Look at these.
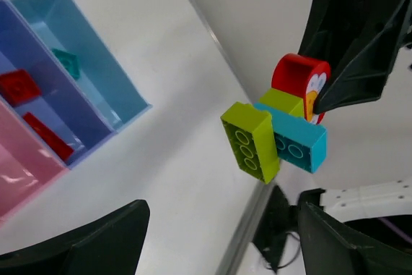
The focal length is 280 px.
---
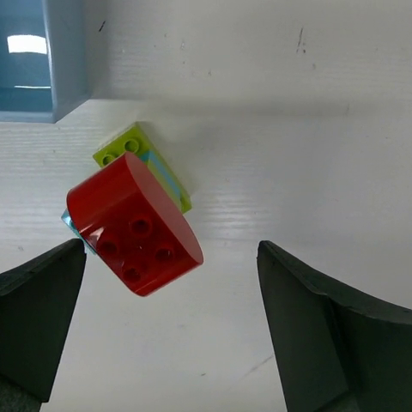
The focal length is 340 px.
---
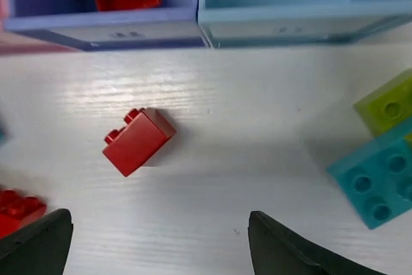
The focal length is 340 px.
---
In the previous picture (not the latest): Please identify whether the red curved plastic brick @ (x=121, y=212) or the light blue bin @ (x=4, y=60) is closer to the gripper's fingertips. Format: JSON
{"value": "red curved plastic brick"}
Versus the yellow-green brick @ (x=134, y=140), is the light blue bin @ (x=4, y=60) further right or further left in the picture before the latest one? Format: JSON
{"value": "left"}
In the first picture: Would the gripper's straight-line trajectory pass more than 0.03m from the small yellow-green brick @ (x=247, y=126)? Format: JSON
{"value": false}
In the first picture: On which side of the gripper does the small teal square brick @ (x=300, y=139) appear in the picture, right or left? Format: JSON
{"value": "right"}
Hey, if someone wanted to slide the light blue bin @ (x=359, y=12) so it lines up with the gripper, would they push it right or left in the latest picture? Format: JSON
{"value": "left"}
